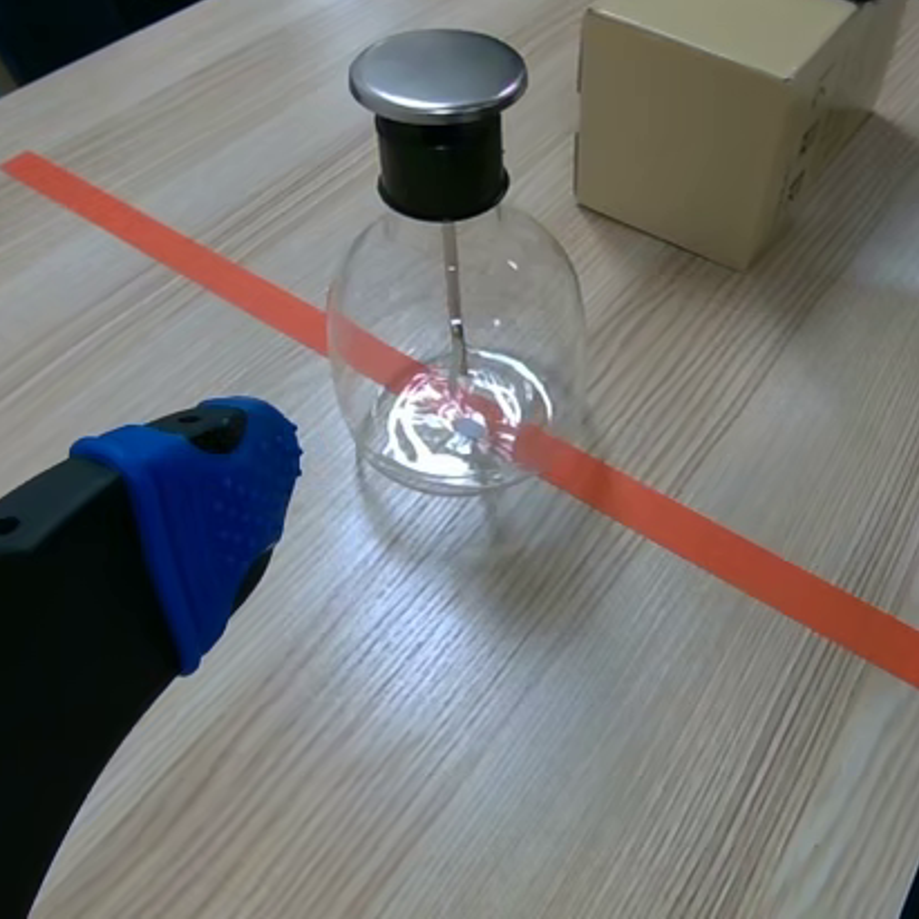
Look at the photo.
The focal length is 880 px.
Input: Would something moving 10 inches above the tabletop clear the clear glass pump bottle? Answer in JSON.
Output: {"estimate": true}
